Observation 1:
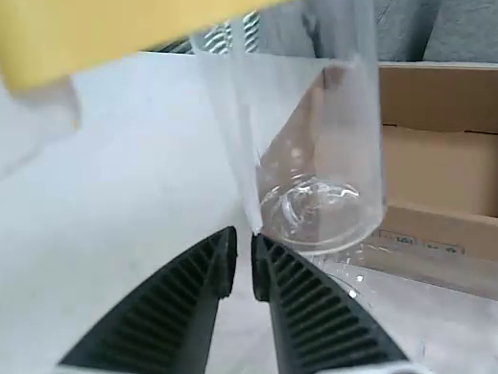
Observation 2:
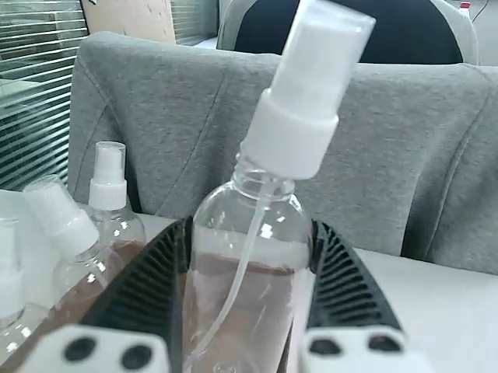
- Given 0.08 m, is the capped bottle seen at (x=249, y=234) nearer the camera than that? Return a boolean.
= False
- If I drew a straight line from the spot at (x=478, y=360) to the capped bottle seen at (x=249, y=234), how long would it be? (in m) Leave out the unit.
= 0.260
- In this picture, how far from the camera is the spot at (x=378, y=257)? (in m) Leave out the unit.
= 0.370
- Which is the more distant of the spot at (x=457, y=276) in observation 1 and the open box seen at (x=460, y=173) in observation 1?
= open box seen at (x=460, y=173) in observation 1
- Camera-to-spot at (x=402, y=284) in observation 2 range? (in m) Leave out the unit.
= 0.338
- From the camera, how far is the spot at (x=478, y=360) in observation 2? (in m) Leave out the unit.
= 0.269
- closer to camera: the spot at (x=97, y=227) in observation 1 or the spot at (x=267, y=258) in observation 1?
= spot at (x=267, y=258) in observation 1
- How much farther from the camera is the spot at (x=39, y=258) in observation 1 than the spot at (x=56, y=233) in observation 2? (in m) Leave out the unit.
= 0.140
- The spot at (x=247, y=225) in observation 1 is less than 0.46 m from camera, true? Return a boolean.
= True
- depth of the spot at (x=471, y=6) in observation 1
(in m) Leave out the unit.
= 0.350
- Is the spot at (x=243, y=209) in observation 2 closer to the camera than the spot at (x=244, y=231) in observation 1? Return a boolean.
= True
